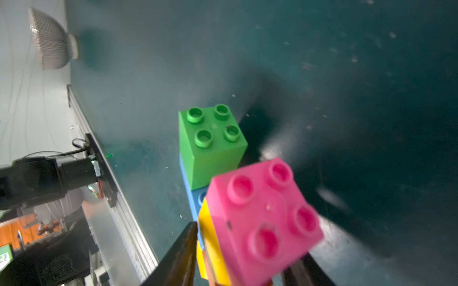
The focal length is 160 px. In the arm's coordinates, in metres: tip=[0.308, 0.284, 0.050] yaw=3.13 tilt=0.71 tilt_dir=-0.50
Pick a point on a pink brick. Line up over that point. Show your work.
Pink brick: at (266, 222)
Spot straight below the gripper: (232, 232)
Offset right in the picture ≈ 0.029 m
Offset up in the picture ≈ 0.027 m
Picture right, in the arm's axes = (cos(yaw), sin(yaw)) = (cos(3.13), sin(3.13)) = (-1.000, 0.012)
Picture up, in the arm's axes = (-sin(yaw), cos(yaw)) = (-0.012, -1.000)
Move = offset right · picture right + offset up · picture up = 0.029 · (-1.000, 0.012) + 0.027 · (-0.012, -1.000) = (-0.029, -0.027) m
Target = tip + move = (0.308, 0.284) + (-0.029, -0.027) = (0.279, 0.257) m
Length of the move = √((-0.029)² + (-0.027)²) = 0.040 m
Lined up before moving (within 0.02 m)? 0.040 ≥ 0.02, so no
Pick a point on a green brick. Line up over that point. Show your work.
Green brick: at (213, 144)
Spot straight below the gripper: (232, 232)
Offset right in the picture ≈ -0.009 m
Offset up in the picture ≈ 0.049 m
Picture right, in the arm's axes = (cos(yaw), sin(yaw)) = (cos(3.13), sin(3.13)) = (-1.000, 0.012)
Picture up, in the arm's axes = (-sin(yaw), cos(yaw)) = (-0.012, -1.000)
Move = offset right · picture right + offset up · picture up = -0.009 · (-1.000, 0.012) + 0.049 · (-0.012, -1.000) = (0.008, -0.049) m
Target = tip + move = (0.308, 0.284) + (0.008, -0.049) = (0.316, 0.235) m
Length of the move = √(0.008² + (-0.049)²) = 0.050 m
Lined up before moving (within 0.02 m)? 0.050 ≥ 0.02, so no
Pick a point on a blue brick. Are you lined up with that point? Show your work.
Blue brick: at (196, 203)
Spot straight below the gripper: (232, 232)
Offset right in the picture ≈ -0.023 m
Offset up in the picture ≈ 0.013 m
Picture right, in the arm's axes = (cos(yaw), sin(yaw)) = (cos(3.13), sin(3.13)) = (-1.000, 0.012)
Picture up, in the arm's axes = (-sin(yaw), cos(yaw)) = (-0.012, -1.000)
Move = offset right · picture right + offset up · picture up = -0.023 · (-1.000, 0.012) + 0.013 · (-0.012, -1.000) = (0.023, -0.013) m
Target = tip + move = (0.308, 0.284) + (0.023, -0.013) = (0.331, 0.271) m
Length of the move = √(0.023² + (-0.013)²) = 0.026 m
Lined up (within 0.02 m)? 0.026 ≥ 0.02, so no
